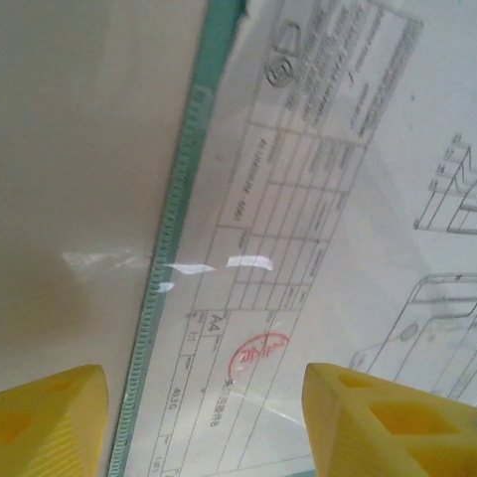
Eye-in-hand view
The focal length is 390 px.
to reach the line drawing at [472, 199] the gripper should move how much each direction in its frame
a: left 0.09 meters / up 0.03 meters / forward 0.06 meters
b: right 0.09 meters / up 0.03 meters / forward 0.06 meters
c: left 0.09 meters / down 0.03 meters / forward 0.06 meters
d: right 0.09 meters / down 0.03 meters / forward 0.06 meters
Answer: b
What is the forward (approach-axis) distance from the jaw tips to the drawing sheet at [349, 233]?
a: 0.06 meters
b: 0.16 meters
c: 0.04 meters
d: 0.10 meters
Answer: c
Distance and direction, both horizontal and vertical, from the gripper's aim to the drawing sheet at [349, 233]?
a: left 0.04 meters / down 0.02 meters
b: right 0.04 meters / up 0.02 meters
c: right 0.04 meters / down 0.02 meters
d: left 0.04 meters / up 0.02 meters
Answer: b
